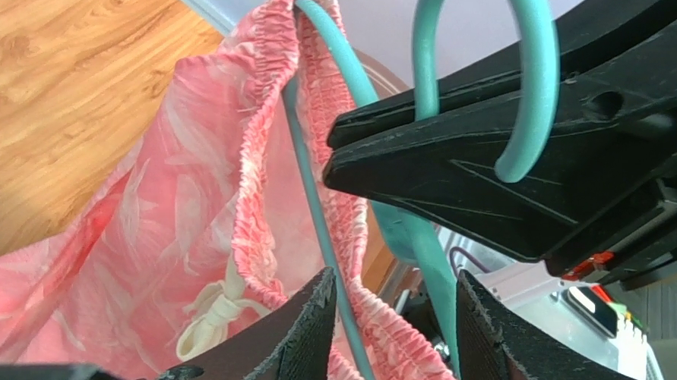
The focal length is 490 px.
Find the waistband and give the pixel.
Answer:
(247, 200)

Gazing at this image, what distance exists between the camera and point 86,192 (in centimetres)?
60.9

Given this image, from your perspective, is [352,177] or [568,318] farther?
[568,318]

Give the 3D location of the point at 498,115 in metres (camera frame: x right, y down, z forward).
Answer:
(0.043, -0.020, 0.130)

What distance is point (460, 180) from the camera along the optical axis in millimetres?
144

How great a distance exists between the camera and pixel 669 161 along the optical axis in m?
0.12

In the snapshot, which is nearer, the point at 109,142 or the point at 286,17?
the point at 286,17

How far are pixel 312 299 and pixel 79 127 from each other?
0.62 metres

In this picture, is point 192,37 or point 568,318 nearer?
point 192,37

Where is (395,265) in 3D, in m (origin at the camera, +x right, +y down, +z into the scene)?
(0.084, 0.110, 0.702)

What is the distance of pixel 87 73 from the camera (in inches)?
26.94

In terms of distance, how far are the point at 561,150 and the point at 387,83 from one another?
0.69m

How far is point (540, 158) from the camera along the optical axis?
0.13 m

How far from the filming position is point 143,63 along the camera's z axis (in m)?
0.73

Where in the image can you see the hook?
(539, 40)

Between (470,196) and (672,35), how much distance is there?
0.220 feet

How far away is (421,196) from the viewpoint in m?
0.15

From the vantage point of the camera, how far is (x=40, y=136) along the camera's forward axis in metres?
0.62

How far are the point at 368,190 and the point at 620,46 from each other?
81mm
